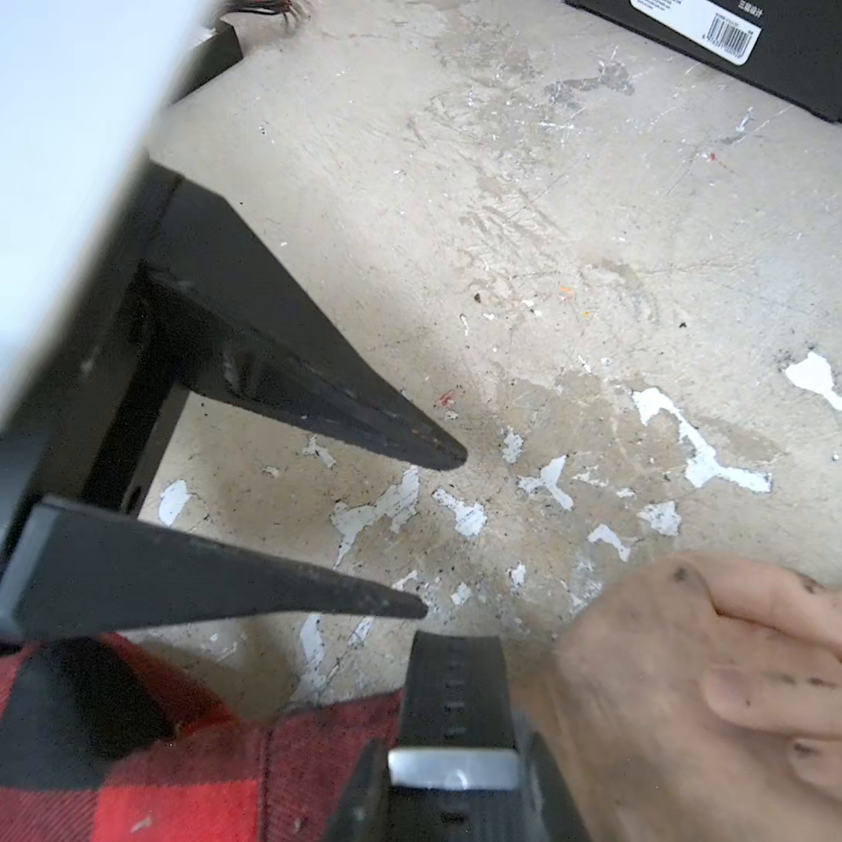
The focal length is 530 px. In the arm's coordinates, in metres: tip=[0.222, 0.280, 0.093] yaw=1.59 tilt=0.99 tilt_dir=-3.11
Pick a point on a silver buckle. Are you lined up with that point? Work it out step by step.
Silver buckle: pixel (452, 767)
Spot straight below the gripper: (449, 766)
Error right in the image ≈ 0.001 m
Error up in the image ≈ 0.000 m
Image right, in the arm's axes = (cos(yaw), sin(yaw)) = (cos(1.59), sin(1.59)) = (-0.019, 1.000)
Image up, in the arm's axes = (-sin(yaw), cos(yaw)) = (-1.000, -0.019)
Move = error right × image right + error up × image up = 0.001 × (-0.019, 1.000) + 0.000 × (-1.000, -0.019) = (0.000, 0.001) m
New position = tip + move = (0.222, 0.280) + (0.000, 0.001) = (0.222, 0.281) m
Length of the move = √(0.000² + 0.001²) = 0.001 m
Lined up (within 0.02 m)? 0.001 < 0.02, so yes
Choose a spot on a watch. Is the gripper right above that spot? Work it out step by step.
Watch: pixel (455, 705)
Spot straight below the gripper: (449, 766)
Error right in the image ≈ 0.001 m
Error up in the image ≈ 0.010 m
Image right, in the arm's axes = (cos(yaw), sin(yaw)) = (cos(1.59), sin(1.59)) = (-0.019, 1.000)
Image up, in the arm's axes = (-sin(yaw), cos(yaw)) = (-1.000, -0.019)
Move = error right × image right + error up × image up = 0.001 × (-0.019, 1.000) + 0.010 × (-1.000, -0.019) = (-0.010, 0.001) m
New position = tip + move = (0.222, 0.280) + (-0.010, 0.001) = (0.212, 0.281) m
Length of the move = √((-0.010)² + 0.001²) = 0.010 m
Lined up (within 0.02 m)? 0.010 < 0.02, so yes
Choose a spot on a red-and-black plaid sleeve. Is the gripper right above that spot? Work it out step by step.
Red-and-black plaid sleeve: pixel (25, 809)
Spot straight below the gripper: (449, 766)
Error right in the image ≈ -0.084 m
Error up in the image ≈ -0.006 m
Image right, in the arm's axes = (cos(yaw), sin(yaw)) = (cos(1.59), sin(1.59)) = (-0.019, 1.000)
Image up, in the arm's axes = (-sin(yaw), cos(yaw)) = (-1.000, -0.019)
Move = error right × image right + error up × image up = -0.084 × (-0.019, 1.000) + (-0.006) × (-1.000, -0.019) = (0.008, -0.084) m
New position = tip + move = (0.222, 0.280) + (0.008, -0.084) = (0.230, 0.196) m
Length of the move = √(0.008² + (-0.084)²) = 0.084 m
Lined up (within 0.02 m)? 0.084 ≥ 0.02, so no
